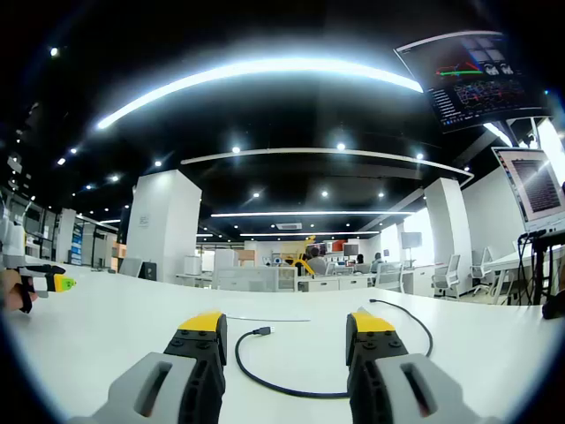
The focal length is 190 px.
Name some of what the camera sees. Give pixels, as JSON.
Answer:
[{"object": "black data cable", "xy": [291, 391]}, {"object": "white desktop", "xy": [115, 327]}]

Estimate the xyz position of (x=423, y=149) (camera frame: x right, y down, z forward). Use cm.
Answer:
(260.9, -140.3, 259.0)

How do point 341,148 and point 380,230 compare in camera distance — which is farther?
point 380,230

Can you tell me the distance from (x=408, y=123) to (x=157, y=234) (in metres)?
4.366

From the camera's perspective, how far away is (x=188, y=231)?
10.629 ft

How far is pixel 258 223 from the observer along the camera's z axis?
18.722ft

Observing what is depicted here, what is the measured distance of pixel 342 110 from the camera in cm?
215.2

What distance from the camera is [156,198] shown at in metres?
2.673

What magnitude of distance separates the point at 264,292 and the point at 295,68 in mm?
1754

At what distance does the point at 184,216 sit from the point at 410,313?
3542 mm

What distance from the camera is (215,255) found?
98.03 inches

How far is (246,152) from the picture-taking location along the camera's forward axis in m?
2.783

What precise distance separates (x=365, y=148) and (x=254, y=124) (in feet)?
6.430

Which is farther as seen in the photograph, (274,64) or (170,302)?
(274,64)

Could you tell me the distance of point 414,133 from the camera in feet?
7.489

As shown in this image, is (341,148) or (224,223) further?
(224,223)

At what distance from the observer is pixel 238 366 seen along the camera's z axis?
203mm

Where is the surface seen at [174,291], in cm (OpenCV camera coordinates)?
(-58.6, 35.5, 82.2)
